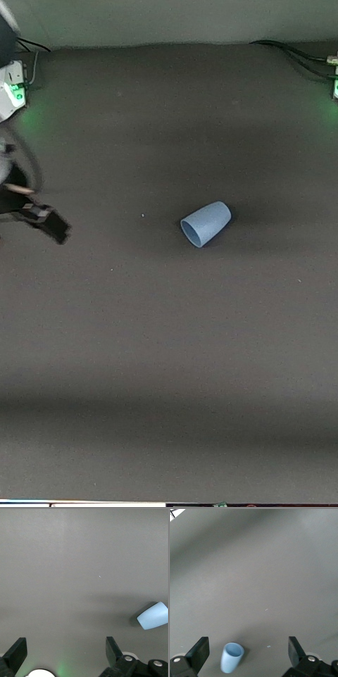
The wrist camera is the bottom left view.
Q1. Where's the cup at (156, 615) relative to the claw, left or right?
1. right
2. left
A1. 1

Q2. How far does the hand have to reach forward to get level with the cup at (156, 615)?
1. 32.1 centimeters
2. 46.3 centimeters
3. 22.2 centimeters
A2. 1

